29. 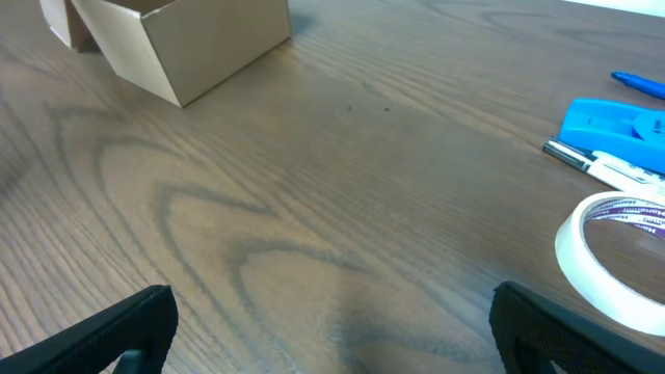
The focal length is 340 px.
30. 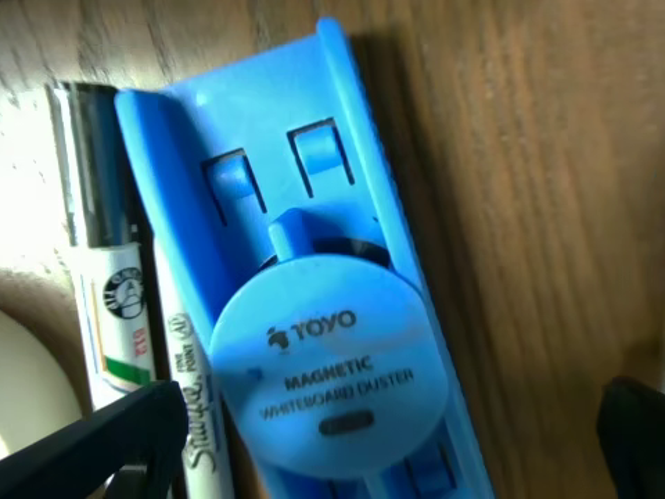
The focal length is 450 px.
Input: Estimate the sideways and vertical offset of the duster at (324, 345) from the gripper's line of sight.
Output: Left 13 millimeters, up 11 millimeters.
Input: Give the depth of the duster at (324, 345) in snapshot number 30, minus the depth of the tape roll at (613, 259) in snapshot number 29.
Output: -129 millimeters.
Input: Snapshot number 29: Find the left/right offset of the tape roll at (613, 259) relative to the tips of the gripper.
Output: Right 192 millimeters.
